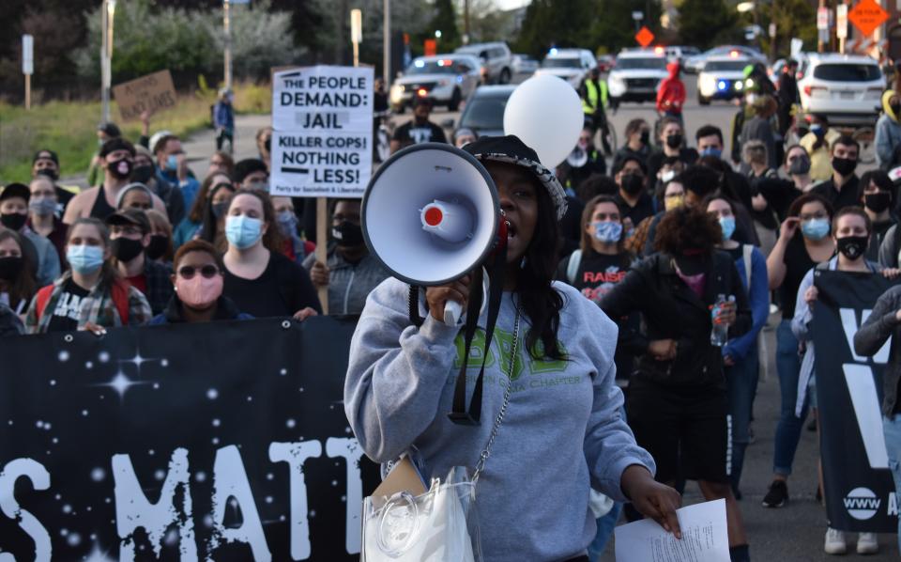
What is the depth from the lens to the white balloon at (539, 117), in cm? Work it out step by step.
Edge pixels: (512, 91), (577, 143)
Actual size across the line of sight ≈ 30.3 cm
Size in pixels = √((577 − 512)² + (143 − 91)²) = 83 px
Focal length ≈ 1380 px
Depth = focal length × actual size / size in pixels = 1380 × 30.3 / 83 = 503.8 cm
